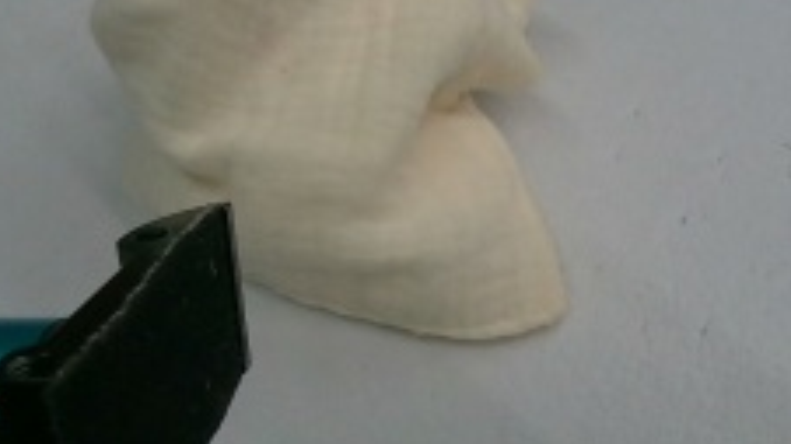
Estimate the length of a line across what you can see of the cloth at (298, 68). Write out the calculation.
Real size ≈ 10.2 cm
Opposite edges: (121, 83), (529, 49)
Size in the image = √((529 - 121)² + (83 - 49)²) = 409 px
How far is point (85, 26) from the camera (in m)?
0.261
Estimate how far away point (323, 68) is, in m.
0.170
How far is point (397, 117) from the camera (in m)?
0.167
